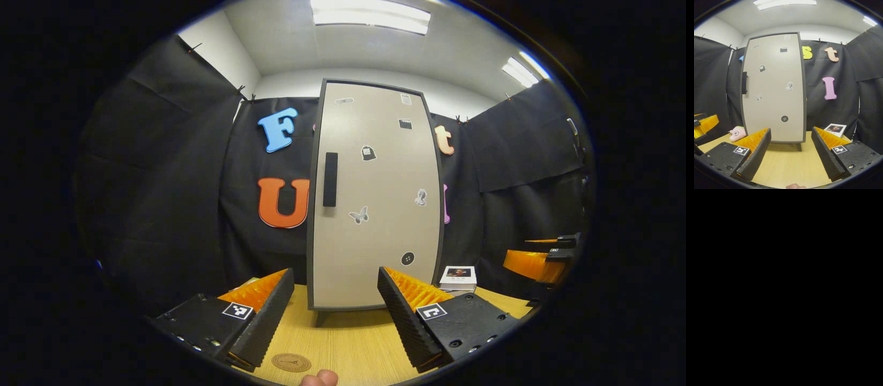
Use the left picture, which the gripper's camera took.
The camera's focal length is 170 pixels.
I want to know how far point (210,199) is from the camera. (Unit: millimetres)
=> 713
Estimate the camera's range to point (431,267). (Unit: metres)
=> 0.396
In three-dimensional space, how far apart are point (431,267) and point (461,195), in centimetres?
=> 84.6
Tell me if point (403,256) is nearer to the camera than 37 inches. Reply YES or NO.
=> YES
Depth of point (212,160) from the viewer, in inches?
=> 28.7
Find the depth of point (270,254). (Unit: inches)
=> 31.2
